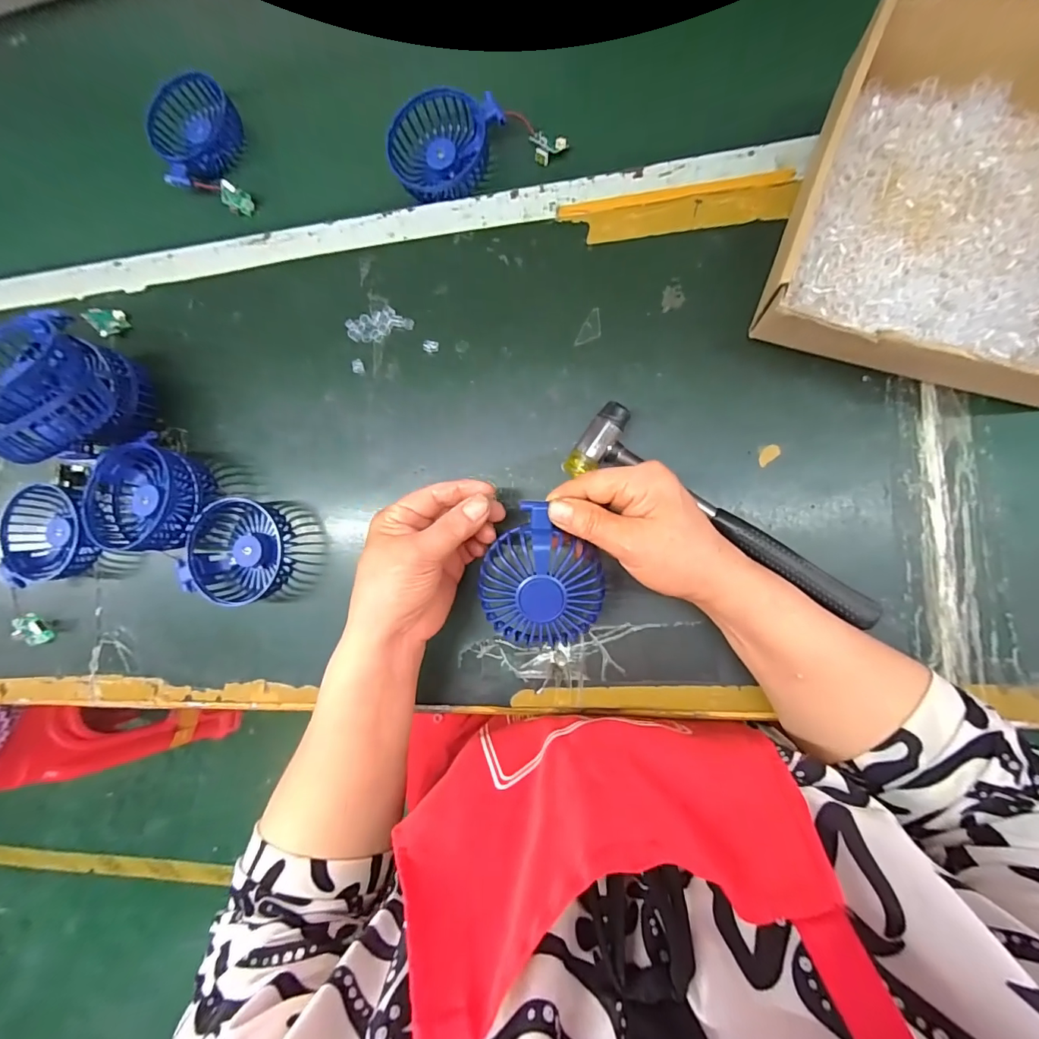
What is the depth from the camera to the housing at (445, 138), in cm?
39.7
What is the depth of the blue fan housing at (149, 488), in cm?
40.2
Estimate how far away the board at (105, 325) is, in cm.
43.4
